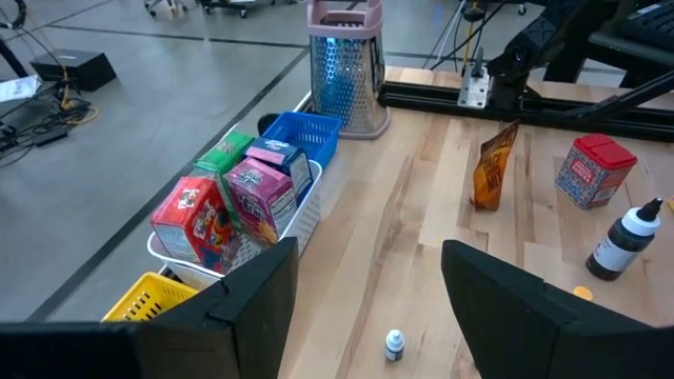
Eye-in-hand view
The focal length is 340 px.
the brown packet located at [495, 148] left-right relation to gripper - Right
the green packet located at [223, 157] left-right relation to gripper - Left
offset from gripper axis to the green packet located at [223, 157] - 152 mm left, 45 mm down
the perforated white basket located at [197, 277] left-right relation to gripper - Left
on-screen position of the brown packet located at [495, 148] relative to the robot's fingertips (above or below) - Above
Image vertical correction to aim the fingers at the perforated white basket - Down
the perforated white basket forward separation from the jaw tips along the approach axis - 213 mm
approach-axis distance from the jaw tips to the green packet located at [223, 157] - 305 mm
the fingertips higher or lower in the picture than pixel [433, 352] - Higher
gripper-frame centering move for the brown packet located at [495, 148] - 186 mm right, 40 mm down
